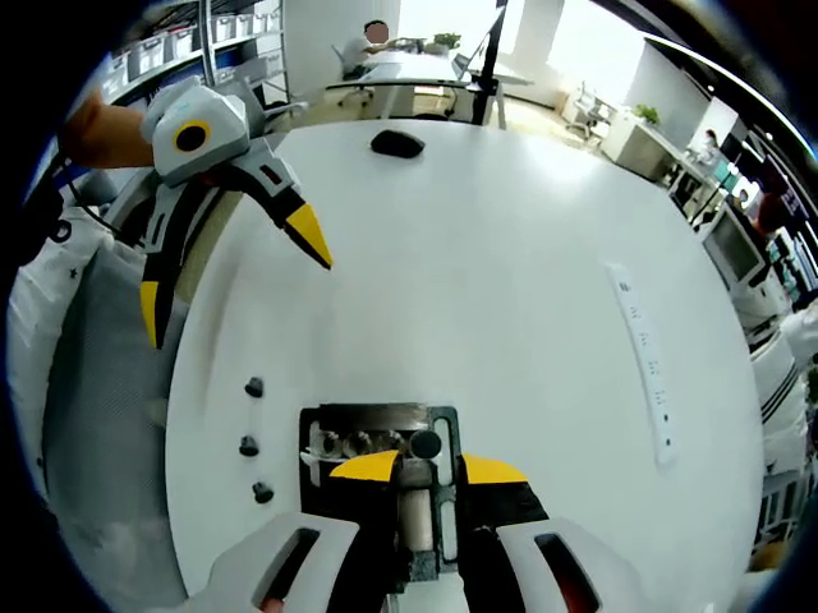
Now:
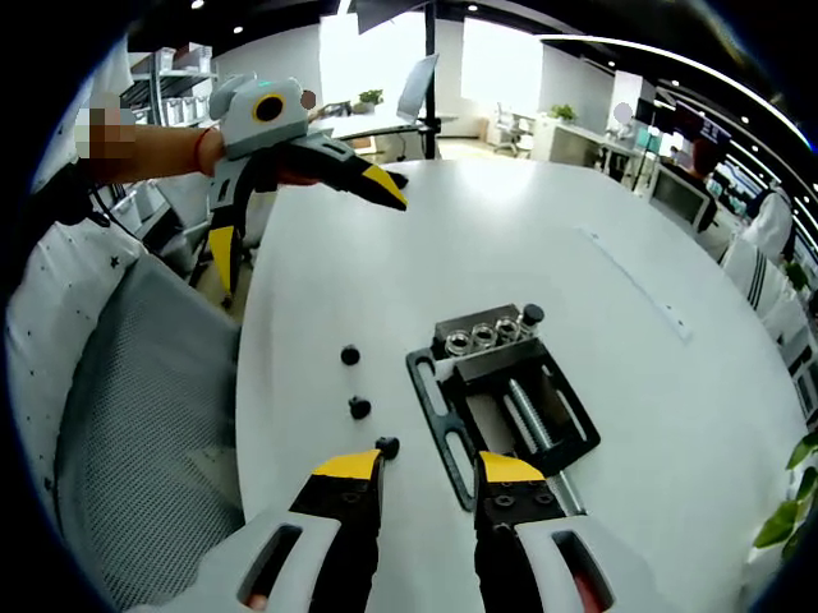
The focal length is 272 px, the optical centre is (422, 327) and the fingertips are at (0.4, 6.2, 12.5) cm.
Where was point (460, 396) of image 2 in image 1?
[326, 484]
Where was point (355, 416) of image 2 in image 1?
[244, 454]
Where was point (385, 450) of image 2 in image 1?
[257, 496]
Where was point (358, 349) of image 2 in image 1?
[264, 386]
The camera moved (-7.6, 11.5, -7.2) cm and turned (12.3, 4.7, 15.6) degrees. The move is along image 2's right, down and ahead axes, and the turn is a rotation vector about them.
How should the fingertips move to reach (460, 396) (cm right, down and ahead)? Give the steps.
Match in image 1: (326, 484)
Lens distortion: too large to triangulate
Depth ≈ 20.7 cm
Right of the camera ≈ 3.0 cm
Down from the camera ≈ 5.4 cm
Offset = (right, down, depth) − fingertips = (3.0, 5.4, 20.7) − (0.4, 6.2, 12.5) = (2.6, -0.8, 8.2) cm
Would the fingertips close on that exact spot? no
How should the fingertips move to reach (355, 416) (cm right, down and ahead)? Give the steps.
Match in image 1: (244, 454)
Lens distortion: too large to triangulate
Depth ≈ 21.1 cm
Right of the camera ≈ -5.4 cm
Down from the camera ≈ 7.4 cm
Offset = (right, down, depth) − fingertips = (-5.4, 7.4, 21.1) − (0.4, 6.2, 12.5) = (-5.8, 1.2, 8.6) cm
Would the fingertips close on that exact spot? no
